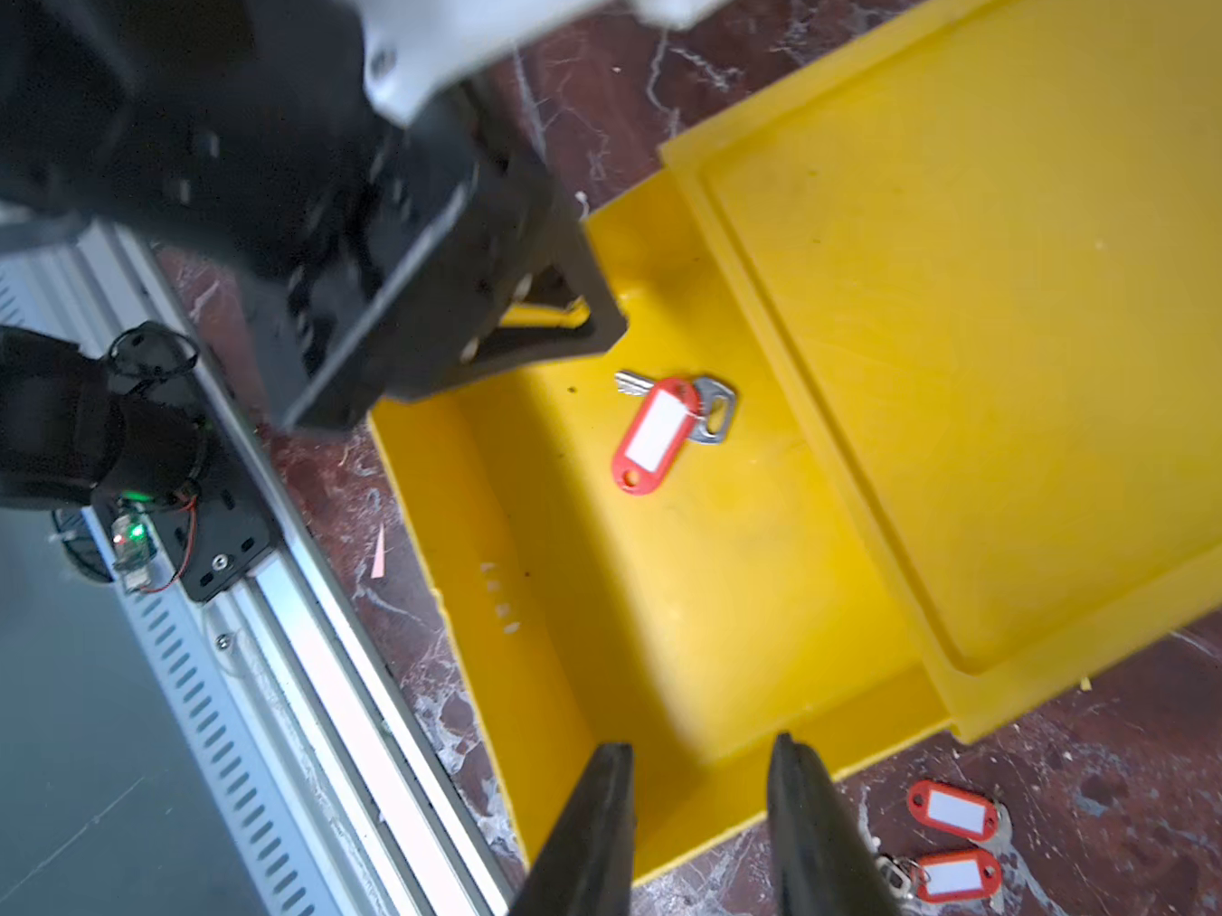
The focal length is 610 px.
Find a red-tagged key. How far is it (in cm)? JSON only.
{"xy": [667, 414], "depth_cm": 25.4}
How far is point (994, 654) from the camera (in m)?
0.163
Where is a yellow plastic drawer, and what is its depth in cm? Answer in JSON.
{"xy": [1120, 287], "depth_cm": 17.6}
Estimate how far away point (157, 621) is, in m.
0.425
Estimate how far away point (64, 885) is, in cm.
39.9
